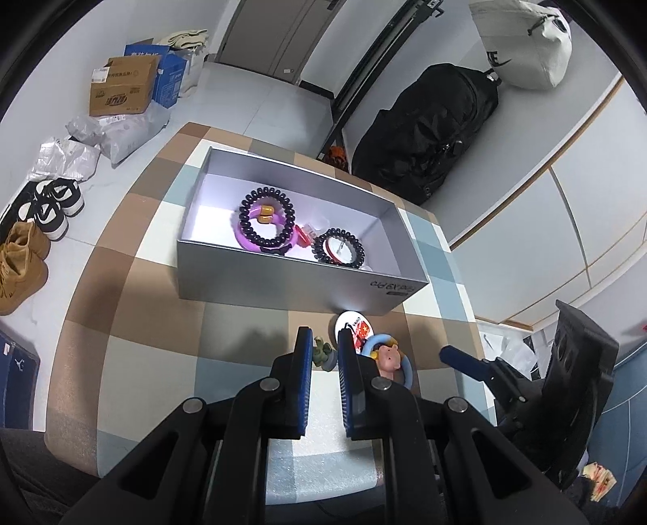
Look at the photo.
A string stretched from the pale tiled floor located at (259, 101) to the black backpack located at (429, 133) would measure 137.4 centimetres.
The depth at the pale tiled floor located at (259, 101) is 130.6 centimetres.
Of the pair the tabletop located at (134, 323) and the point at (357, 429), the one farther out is the tabletop located at (134, 323).
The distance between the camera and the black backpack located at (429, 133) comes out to 43.0 centimetres.
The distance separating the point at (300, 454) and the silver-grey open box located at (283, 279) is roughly 11.6 centimetres.
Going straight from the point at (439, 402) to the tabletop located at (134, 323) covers 26.7 centimetres.
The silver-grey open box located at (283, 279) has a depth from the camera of 15.0 centimetres.
